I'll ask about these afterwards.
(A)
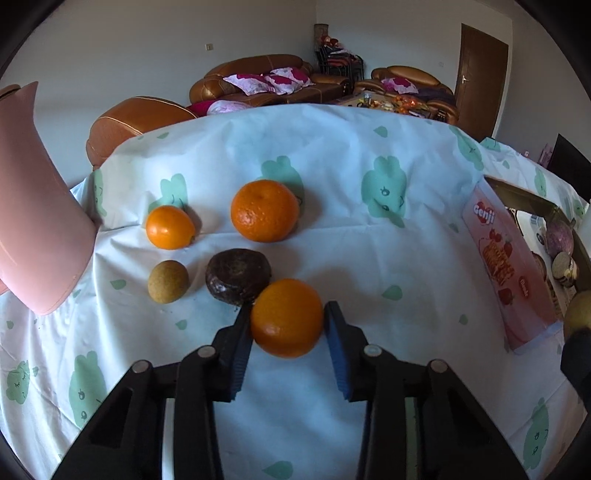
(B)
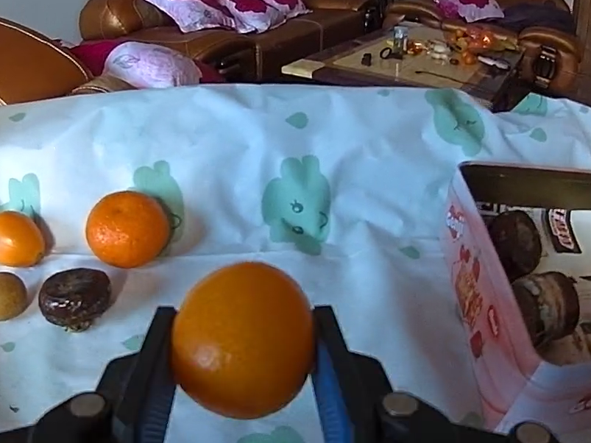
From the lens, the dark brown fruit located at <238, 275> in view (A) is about 0.12 metres away.
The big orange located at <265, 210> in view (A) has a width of 0.05 metres.
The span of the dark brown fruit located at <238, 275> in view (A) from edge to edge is 0.04 metres.
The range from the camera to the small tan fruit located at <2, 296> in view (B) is 0.21 metres.
